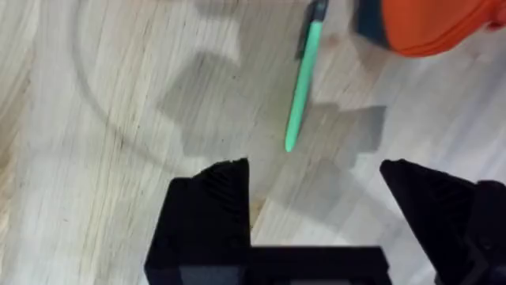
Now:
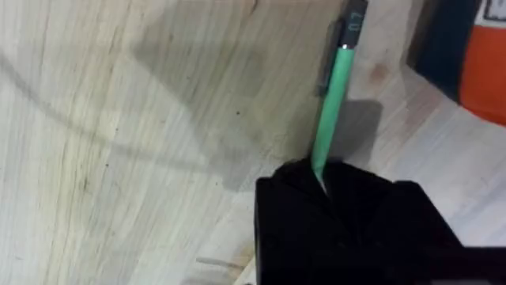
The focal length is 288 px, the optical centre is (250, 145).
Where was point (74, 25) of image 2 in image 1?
[121, 19]
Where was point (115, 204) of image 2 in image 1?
[144, 163]
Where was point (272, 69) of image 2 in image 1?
[256, 41]
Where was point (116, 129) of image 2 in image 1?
[146, 96]
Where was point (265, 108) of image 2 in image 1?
[254, 73]
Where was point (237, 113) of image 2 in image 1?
[233, 77]
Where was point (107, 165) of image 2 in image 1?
[138, 127]
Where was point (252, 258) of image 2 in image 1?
[257, 215]
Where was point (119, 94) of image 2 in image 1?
[149, 67]
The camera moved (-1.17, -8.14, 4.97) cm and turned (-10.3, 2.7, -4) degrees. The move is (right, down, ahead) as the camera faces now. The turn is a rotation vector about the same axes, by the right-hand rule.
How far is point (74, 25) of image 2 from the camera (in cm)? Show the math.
In image 1: (121, 19)
Lens distortion: small
Corrected for the turn = (121, 19) rotated by (10.3, -2.7, 4) degrees = (101, -64)
Parallax in y = -64 - 25 = -89 px
Pixels from centre = -64 - 145 = -209 px
Depth = (focal length * move down - pixels from centre * move ahead) / parallax = (288 * (-8.14) - (-209) * 4.97) / (-89) = (-2344.32 - (-1038.73)) / (-89) = -1305.59 / (-89) = 14.7 cm
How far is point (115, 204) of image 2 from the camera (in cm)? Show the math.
In image 1: (144, 163)
Lens distortion: small
Corrected for the turn = (144, 163) rotated by (10.3, -2.7, 4) degrees = (128, 103)
Parallax in y = 103 - 204 = -101 px
Pixels from centre = 103 - 145 = -42 px
Depth = (focal length * move down - pixels from centre * move ahead) / parallax = (288 * (-8.14) - (-42) * 4.97) / (-101) = (-2344.32 - (-208.74)) / (-101) = -2135.58 / (-101) = 21.1 cm
